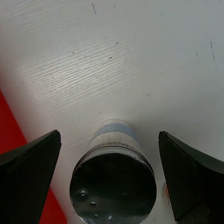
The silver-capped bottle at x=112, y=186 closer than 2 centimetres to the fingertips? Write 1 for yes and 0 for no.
0
